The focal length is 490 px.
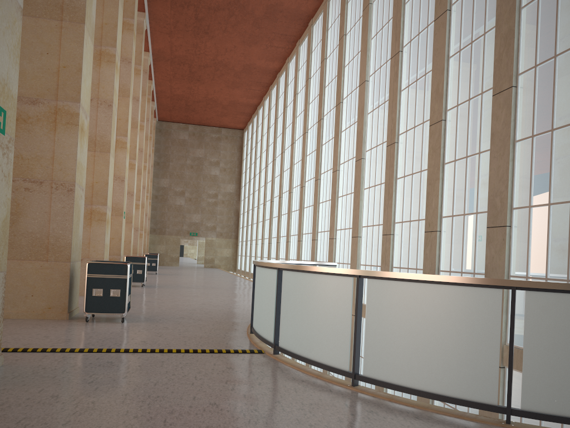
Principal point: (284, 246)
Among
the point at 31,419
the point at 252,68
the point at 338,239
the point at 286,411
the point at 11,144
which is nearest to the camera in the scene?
the point at 31,419

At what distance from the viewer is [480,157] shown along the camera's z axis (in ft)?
44.9

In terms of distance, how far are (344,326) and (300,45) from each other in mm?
31275

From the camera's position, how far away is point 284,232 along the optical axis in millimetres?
36736

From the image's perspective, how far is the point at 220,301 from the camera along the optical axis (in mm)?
19573

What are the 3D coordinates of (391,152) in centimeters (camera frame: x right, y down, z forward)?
(410, -361, 1906)

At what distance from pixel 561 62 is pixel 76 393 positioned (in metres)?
11.7

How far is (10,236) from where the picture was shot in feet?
40.7

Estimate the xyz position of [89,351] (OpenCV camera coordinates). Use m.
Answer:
(-3.53, 1.89, 8.89)

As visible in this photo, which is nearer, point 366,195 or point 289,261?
point 289,261

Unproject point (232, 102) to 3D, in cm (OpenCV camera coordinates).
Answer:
(-534, -1471, 5054)

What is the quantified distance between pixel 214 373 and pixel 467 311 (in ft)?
13.0

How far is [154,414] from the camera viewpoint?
5.73m

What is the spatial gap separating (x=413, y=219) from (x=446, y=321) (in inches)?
444

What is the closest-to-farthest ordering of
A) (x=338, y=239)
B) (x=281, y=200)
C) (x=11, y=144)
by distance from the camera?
(x=11, y=144) < (x=338, y=239) < (x=281, y=200)

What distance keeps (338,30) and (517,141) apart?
17.4m

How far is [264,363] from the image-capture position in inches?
343

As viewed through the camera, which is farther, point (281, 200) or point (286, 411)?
point (281, 200)

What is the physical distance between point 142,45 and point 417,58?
2131 cm

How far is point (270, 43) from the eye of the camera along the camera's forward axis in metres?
35.9

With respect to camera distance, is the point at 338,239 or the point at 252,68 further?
the point at 252,68

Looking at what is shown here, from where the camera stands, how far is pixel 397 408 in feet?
21.2

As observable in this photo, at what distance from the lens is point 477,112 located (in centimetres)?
1394
